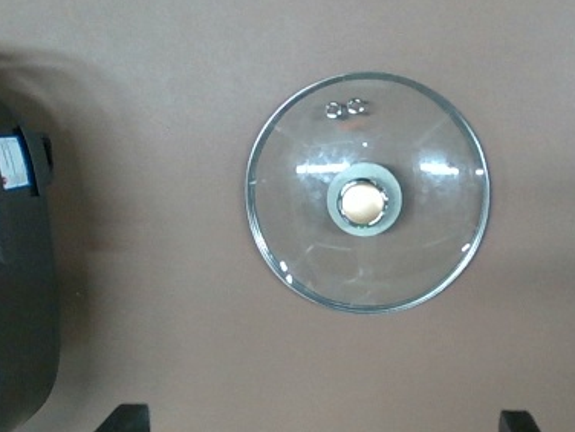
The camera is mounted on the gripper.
<question>What's the camera depth reading for pixel (334, 316)? Roughly is fine.</question>
<answer>About 610 mm</answer>
<question>At what distance from the camera does pixel (34, 242) appear? Roughly is fine.</question>
<answer>About 575 mm</answer>
<question>Pixel (236, 351) and pixel (537, 141): which one is nearer to the camera?</question>
<answer>Pixel (537, 141)</answer>
<question>Next, the distance between pixel (331, 85) and pixel (537, 141). Roughly is fine.</question>
<answer>About 208 mm</answer>
<question>What's the camera depth reading for pixel (331, 85)? Roughly is fine.</question>
<answer>About 574 mm</answer>
<question>Is the gap between the camera and pixel (205, 400) smaller than 920 mm? True or false?</question>
<answer>True</answer>
<question>What's the z-distance of pixel (555, 204) from the camera? Roughly is fine.</question>
<answer>About 555 mm</answer>
<question>How far apart are pixel (334, 316) and pixel (205, 400) in real space, point to point? Roughly is fine.</question>
<answer>About 168 mm</answer>
